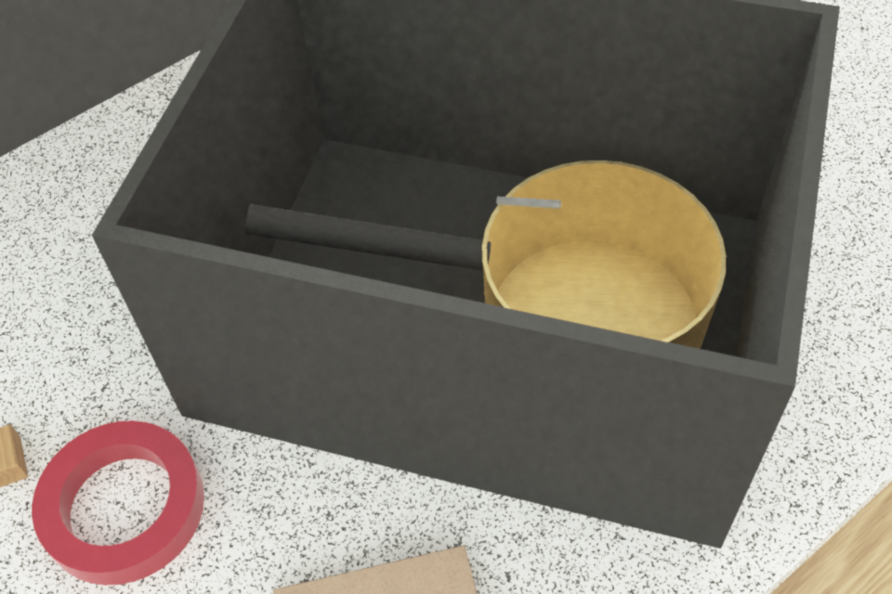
Input: What's the distance to the pot at column 568, row 256 from the camera position?
Output: 86.8 centimetres.
Input: How far back from the lens is the surface at column 341, row 175?
Output: About 93.1 centimetres.
Input: How far is the pot at column 568, row 256 from the surface at column 362, row 583?
Output: It comes to 31.6 centimetres.
Input: Does the surface at column 622, row 304 or the surface at column 221, row 342 sit farther from the camera?
Output: the surface at column 622, row 304
Input: In this picture, how far from the camera is the surface at column 362, row 583?
Output: Roughly 69.9 centimetres from the viewpoint.
Input: please estimate depth for the surface at column 163, row 324
Output: About 69.1 centimetres.
